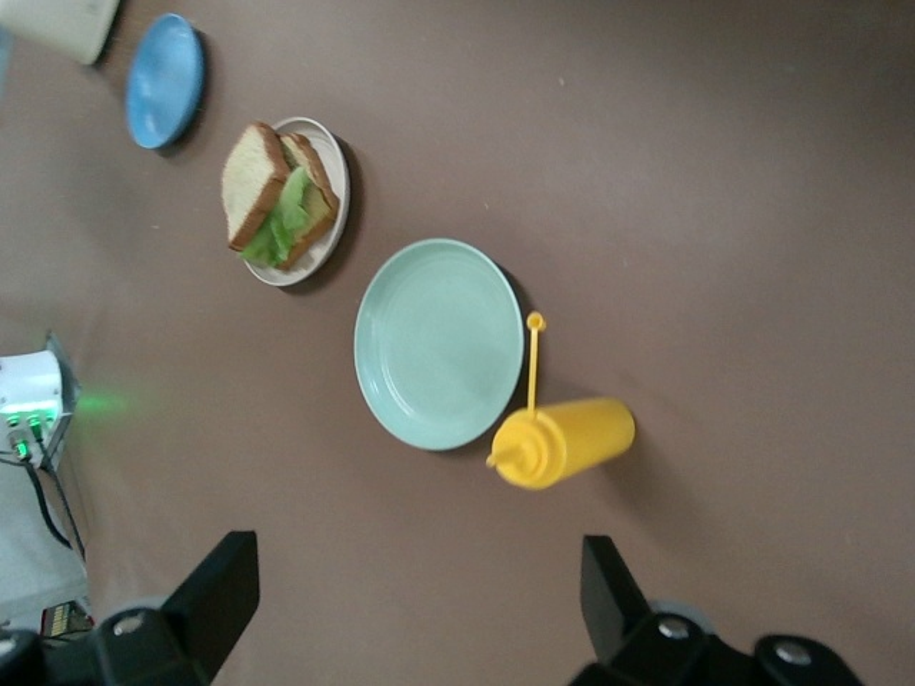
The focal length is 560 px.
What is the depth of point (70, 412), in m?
1.02
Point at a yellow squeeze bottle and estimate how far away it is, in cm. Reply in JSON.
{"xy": [545, 443], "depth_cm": 33.2}
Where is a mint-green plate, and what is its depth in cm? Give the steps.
Pixel: (439, 335)
Opposite edges: (439, 239), (439, 449)
Span in the image = 449 − 239 = 210 px
Physical span ≈ 19.7 cm
Depth = focal length × physical span ÷ span in the image = 560 × 19.7 ÷ 210 = 52.5 cm
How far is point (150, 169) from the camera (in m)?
0.89
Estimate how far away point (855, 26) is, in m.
0.36
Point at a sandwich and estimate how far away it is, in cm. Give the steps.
Pixel: (280, 203)
Opposite edges: (257, 265), (298, 134)
Span in the image = √((298 − 257)² + (265 − 134)²) = 137 px
Physical span ≈ 16.2 cm
Depth = focal length × physical span ÷ span in the image = 560 × 16.2 ÷ 137 = 66.2 cm
